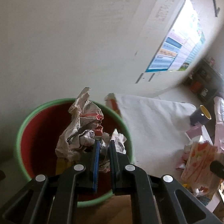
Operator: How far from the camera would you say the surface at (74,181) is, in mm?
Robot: 60 mm
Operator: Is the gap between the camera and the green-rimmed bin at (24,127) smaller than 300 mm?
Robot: yes
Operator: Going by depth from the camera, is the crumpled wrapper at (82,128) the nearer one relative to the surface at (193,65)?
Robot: yes
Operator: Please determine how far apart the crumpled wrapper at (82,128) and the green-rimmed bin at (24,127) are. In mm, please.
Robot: 153 mm
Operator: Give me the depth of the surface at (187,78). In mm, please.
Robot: 2075 mm
